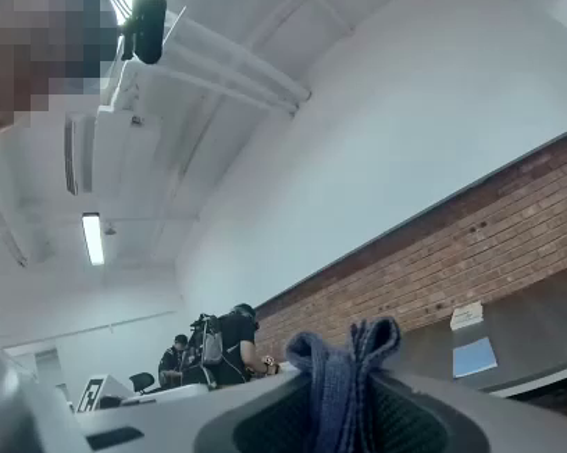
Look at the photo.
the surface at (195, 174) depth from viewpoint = 2.58 meters
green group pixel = Not in frame
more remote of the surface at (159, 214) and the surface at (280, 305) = The surface at (159, 214)
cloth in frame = Yes
